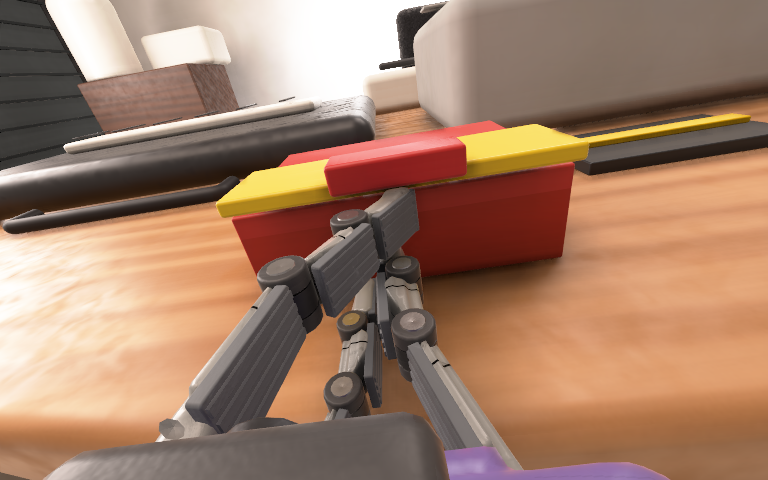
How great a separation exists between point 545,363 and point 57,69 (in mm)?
3735

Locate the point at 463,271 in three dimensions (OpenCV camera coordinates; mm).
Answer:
(58, 23, 227)

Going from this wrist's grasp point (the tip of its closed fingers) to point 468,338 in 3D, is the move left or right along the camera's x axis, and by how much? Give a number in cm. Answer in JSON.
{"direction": "right", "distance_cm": 5.2}

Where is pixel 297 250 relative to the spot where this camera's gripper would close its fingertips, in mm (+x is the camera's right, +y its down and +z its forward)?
(-55, -7, 60)

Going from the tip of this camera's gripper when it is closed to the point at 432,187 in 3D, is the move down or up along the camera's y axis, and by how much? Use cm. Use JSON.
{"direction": "up", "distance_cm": 4.7}

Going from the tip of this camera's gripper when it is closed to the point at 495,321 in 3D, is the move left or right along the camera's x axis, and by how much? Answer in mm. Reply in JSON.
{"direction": "right", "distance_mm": 70}

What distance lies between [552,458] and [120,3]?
3.666m

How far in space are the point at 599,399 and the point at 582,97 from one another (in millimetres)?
506

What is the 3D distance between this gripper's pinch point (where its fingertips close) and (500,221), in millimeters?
102

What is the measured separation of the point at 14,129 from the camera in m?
2.064

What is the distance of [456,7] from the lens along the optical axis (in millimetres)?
440

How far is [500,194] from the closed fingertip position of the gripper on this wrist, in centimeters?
10.0

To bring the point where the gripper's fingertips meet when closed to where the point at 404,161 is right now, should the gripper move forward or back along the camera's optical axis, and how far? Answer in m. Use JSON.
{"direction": "back", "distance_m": 0.026}

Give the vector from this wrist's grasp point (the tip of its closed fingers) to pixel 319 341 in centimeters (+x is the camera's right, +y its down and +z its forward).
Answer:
(-3.5, 4.7, 3.5)

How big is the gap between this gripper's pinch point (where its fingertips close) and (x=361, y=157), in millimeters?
54

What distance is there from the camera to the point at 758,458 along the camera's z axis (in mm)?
129

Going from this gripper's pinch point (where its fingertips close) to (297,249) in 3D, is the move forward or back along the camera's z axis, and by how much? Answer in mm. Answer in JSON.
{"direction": "forward", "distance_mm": 60}

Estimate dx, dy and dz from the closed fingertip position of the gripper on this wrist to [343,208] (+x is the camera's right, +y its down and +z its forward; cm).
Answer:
(-2.1, -3.5, 4.6)

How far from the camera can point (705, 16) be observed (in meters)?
0.438

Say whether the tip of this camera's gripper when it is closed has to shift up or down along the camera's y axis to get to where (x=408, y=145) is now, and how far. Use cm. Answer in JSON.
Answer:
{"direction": "up", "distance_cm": 5.7}
